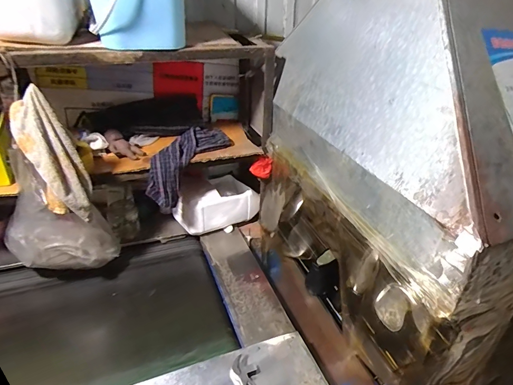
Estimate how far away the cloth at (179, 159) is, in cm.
97.8
